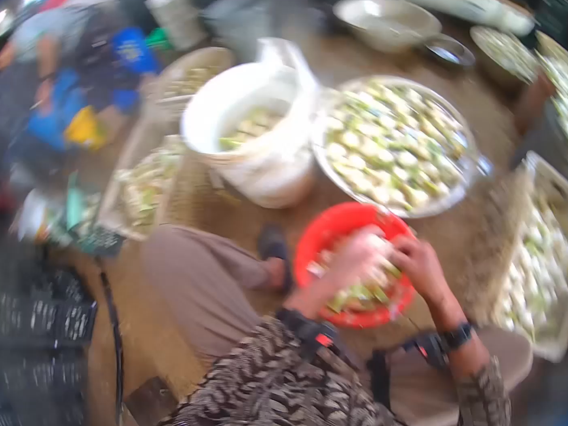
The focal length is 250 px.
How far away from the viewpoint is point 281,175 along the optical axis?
2.182 ft

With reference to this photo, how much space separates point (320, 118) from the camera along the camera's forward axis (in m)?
0.743

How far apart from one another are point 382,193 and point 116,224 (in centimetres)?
91.1

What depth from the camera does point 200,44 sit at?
1.117m

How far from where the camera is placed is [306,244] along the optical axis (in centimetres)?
59.9

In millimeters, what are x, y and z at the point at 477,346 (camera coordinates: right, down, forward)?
(283, 198, 243)

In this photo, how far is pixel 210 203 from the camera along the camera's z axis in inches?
34.50

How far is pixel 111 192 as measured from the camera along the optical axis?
79.1 cm

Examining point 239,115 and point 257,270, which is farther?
point 239,115

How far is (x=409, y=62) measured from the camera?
45.59 inches

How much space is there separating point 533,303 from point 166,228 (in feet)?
2.995

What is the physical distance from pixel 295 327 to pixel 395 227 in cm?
34.5

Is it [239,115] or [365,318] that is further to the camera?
[239,115]

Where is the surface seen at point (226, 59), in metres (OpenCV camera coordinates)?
(-0.323, -0.822, 1.124)

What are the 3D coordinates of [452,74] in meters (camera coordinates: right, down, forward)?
(0.987, -0.869, 1.069)

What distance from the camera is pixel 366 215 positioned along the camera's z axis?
1.875 feet

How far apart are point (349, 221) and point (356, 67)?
103.9 centimetres

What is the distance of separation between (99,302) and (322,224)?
1.168m

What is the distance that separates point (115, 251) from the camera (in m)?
1.020

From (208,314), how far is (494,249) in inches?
30.84
